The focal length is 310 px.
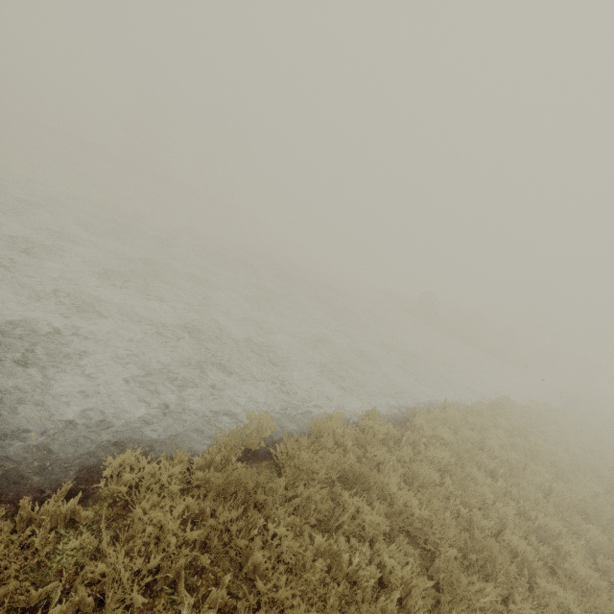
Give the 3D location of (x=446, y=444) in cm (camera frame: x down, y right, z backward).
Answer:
(348, 352, -775)

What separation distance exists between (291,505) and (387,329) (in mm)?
16497

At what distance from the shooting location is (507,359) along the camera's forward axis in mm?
31125

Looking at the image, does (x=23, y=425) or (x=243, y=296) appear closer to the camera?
(x=23, y=425)

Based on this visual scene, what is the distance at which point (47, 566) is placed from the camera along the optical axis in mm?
2762

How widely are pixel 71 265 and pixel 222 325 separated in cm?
454

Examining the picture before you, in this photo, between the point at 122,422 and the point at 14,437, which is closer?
the point at 14,437

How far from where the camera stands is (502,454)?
8031 millimetres

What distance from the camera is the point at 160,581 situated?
293 cm

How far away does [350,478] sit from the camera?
5.16 m

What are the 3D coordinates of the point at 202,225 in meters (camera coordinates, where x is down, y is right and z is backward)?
(-7.08, -9.10, -26.83)

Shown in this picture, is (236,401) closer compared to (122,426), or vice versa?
(122,426)

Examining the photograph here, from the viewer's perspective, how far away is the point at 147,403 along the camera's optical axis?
5.26m

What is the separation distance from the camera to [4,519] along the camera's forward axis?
2.82 meters

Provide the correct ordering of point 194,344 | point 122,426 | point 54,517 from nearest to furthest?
point 54,517 < point 122,426 < point 194,344

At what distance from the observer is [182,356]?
7.02 metres

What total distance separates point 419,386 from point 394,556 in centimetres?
885

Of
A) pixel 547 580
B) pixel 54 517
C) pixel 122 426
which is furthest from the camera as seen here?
pixel 547 580

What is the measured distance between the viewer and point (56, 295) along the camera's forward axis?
7039 millimetres

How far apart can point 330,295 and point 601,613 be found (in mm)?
18528
